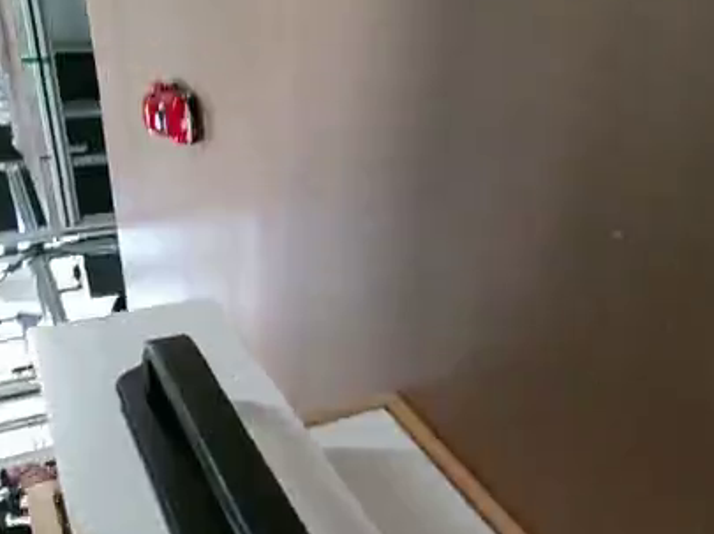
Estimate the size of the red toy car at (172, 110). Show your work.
Real size ≈ 5.9 cm
Edge pixels: (172, 83), (172, 140)
Size in pixels = 140 - 83 = 57 px
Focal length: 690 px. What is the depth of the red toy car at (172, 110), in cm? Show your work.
Depth = focal length * real size / size in pixels = 690 * 5.9 / 57 = 71.4 cm
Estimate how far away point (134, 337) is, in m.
0.279
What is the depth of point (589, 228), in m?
0.254
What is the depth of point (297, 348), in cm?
55.6
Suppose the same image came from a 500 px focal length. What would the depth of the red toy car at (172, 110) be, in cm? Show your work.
Depth = focal length * real size / size in pixels = 500 * 5.9 / 57 = 51.8 cm
